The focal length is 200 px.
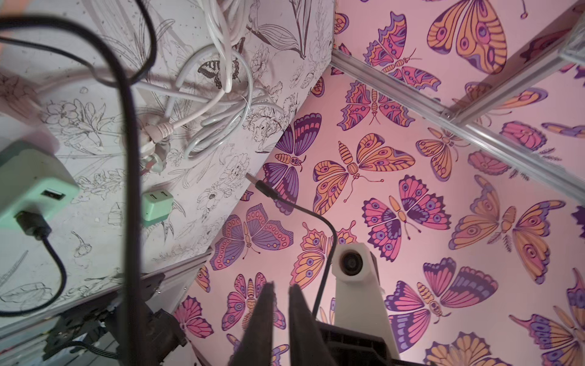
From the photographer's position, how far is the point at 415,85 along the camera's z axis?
57.9 cm

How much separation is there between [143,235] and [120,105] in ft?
0.785

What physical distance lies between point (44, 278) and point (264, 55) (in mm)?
436

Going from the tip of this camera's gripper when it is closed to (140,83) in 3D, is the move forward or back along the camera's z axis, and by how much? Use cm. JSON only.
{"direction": "forward", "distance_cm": 11.7}

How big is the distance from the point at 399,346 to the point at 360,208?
0.357m

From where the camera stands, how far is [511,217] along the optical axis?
53.5cm

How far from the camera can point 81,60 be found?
17.4 centimetres

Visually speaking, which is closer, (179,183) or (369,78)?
(179,183)

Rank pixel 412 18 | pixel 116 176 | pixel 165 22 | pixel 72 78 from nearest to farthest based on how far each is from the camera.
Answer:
pixel 72 78, pixel 165 22, pixel 116 176, pixel 412 18

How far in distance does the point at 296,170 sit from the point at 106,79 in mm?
525

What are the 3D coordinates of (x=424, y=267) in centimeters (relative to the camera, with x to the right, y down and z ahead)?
(39.0, 22.8, 56.4)

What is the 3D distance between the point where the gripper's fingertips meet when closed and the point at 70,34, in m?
0.238

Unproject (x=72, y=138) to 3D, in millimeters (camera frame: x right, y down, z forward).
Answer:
(-205, -38, 199)

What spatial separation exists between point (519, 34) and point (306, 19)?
1.205ft

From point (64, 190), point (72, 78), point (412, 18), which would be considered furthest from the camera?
point (412, 18)

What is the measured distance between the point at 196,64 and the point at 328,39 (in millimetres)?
426

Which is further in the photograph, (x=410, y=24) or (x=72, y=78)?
(x=410, y=24)

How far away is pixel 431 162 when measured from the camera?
0.588 metres

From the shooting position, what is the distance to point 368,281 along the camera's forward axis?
0.186m

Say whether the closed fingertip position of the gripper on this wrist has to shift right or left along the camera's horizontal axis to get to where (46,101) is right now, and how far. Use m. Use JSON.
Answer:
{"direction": "left", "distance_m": 0.196}

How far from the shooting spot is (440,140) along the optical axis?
0.590m

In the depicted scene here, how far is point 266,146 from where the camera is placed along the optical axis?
1.953ft

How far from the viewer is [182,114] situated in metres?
0.288

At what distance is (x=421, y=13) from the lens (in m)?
0.413

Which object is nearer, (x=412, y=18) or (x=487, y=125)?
(x=412, y=18)

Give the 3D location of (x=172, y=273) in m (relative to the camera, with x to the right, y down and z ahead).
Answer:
(-0.290, 0.230, 0.540)

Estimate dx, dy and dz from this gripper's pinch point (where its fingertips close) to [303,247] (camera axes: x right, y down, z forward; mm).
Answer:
(64, 146, 543)
